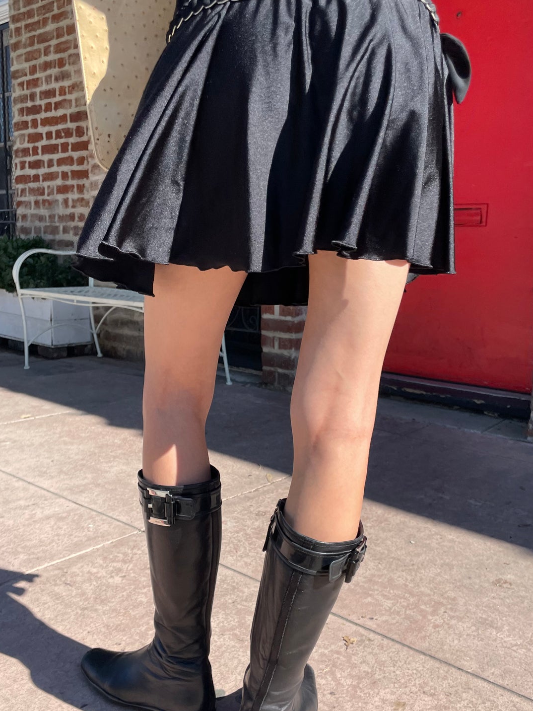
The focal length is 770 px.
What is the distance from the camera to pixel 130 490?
2686 millimetres

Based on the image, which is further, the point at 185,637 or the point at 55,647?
the point at 55,647

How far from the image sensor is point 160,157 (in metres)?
1.14

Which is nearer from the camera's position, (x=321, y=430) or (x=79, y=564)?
(x=321, y=430)

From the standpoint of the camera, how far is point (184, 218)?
1153 millimetres

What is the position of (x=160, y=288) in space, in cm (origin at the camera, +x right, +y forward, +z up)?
(-17, 124, 11)

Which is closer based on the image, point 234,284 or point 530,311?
point 234,284

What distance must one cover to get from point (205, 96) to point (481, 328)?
9.65 feet

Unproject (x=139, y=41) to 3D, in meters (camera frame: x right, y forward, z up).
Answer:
(-0.24, 1.47, 0.59)

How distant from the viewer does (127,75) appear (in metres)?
1.45

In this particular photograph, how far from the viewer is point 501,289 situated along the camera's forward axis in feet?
12.2

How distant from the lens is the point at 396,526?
7.93 feet

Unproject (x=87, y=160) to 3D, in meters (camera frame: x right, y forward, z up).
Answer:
(-1.24, 5.37, 1.35)

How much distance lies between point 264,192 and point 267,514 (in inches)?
62.5

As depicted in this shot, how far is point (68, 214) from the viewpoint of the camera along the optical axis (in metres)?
5.59

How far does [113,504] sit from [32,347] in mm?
3401

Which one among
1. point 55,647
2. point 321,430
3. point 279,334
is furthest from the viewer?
point 279,334

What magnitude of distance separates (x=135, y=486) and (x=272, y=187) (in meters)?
1.76

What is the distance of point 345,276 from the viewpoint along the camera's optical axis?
113 cm

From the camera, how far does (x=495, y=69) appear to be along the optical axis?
3651 mm

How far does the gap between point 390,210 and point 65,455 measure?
2.31 meters

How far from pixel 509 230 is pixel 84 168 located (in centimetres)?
306

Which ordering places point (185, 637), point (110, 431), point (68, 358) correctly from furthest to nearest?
point (68, 358) > point (110, 431) > point (185, 637)
